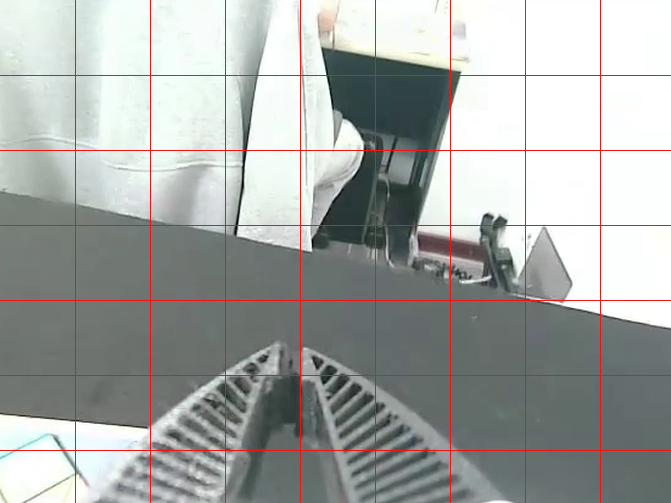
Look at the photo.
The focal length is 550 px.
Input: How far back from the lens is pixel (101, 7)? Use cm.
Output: 53.4 centimetres.
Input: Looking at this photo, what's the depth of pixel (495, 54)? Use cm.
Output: 157.8 centimetres.
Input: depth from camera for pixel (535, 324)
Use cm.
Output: 46.2 centimetres.
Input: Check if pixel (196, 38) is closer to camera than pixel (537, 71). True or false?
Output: True.
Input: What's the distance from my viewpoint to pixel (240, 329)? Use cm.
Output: 41.4 centimetres.
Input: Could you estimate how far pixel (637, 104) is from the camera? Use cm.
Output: 155.0 centimetres.
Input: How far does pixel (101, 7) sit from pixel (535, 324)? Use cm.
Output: 49.5 centimetres.
